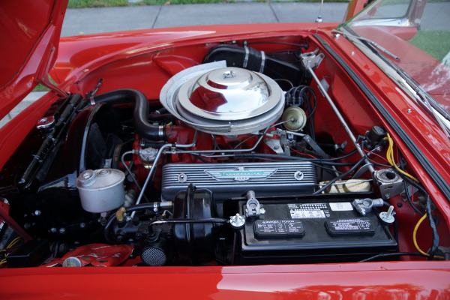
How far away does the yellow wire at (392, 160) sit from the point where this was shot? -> It's 86.7 centimeters away.
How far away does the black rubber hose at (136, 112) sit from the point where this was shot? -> It's 114.3 centimeters away.
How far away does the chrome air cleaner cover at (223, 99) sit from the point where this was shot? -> It's 100.2 centimeters away.
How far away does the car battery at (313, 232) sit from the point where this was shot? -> It's 78.6 centimeters away.
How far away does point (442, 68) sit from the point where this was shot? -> It's 104.4 centimeters away.
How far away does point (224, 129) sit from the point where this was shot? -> It's 96.0 centimeters away.
